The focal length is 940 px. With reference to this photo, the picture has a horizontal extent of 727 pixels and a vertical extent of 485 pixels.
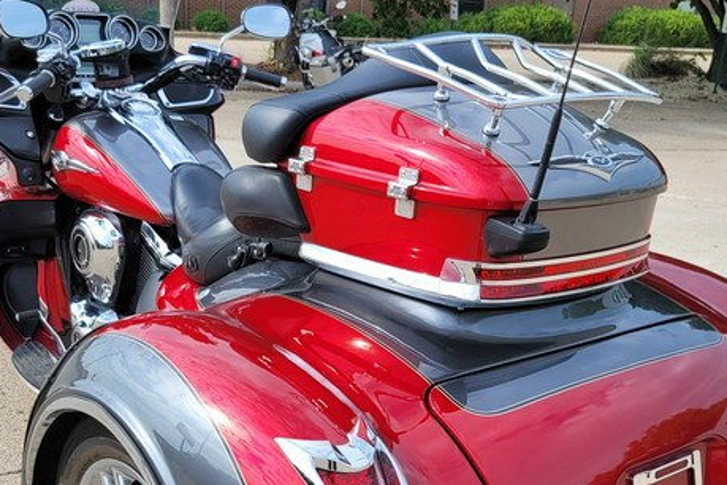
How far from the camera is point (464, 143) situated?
207 cm

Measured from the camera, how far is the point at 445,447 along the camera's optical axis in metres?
1.80

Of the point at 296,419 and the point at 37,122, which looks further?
the point at 37,122

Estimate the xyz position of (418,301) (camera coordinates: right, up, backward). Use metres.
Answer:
(0.12, -0.13, -2.10)

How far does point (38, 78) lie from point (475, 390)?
200 cm

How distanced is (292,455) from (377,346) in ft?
1.35

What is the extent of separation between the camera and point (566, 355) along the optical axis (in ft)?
6.91

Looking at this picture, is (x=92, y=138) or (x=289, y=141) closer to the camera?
(x=289, y=141)

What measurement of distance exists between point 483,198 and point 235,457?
0.72 m

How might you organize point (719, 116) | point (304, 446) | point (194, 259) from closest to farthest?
point (304, 446), point (194, 259), point (719, 116)

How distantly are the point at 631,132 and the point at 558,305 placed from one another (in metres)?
11.9

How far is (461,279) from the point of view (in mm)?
2003

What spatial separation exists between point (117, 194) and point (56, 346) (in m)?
0.93

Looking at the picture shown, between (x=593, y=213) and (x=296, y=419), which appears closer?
(x=296, y=419)

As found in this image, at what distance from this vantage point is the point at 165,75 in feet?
11.9

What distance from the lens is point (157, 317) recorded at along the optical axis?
7.21 ft

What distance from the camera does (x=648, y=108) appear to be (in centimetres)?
1670

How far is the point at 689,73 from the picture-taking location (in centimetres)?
2106

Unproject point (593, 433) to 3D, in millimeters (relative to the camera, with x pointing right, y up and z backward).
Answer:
(469, -392, -1930)

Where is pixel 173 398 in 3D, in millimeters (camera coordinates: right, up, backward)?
(-386, -316, -1866)

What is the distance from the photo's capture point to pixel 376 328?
208cm

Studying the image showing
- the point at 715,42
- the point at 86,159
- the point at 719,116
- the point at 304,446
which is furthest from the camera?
the point at 715,42

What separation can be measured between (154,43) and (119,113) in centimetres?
53
